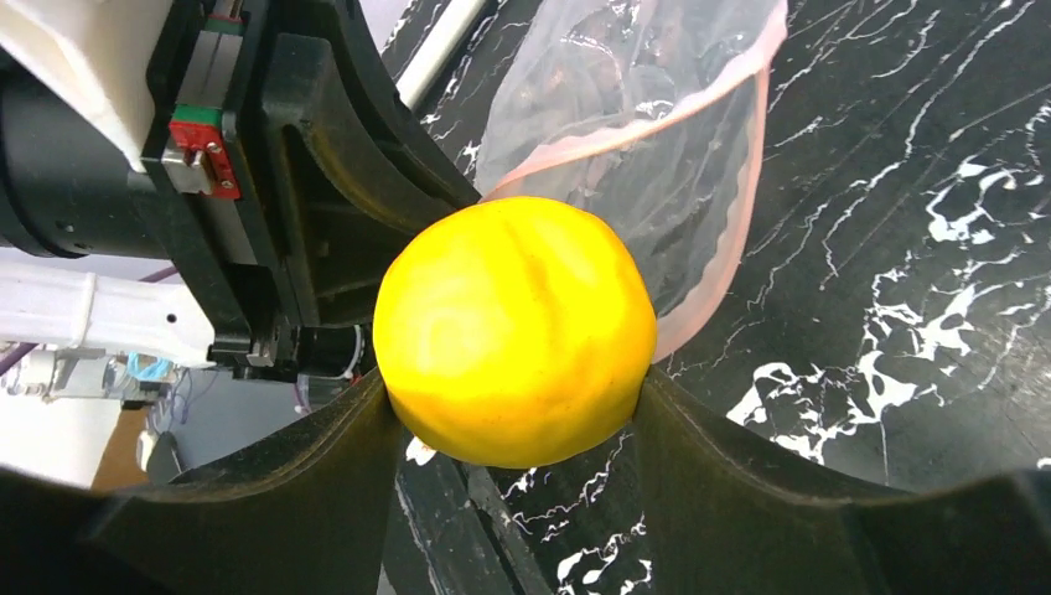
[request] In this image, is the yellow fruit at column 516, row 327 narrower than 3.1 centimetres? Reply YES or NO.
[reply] NO
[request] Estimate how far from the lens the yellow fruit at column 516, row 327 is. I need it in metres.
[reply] Around 0.115 metres.
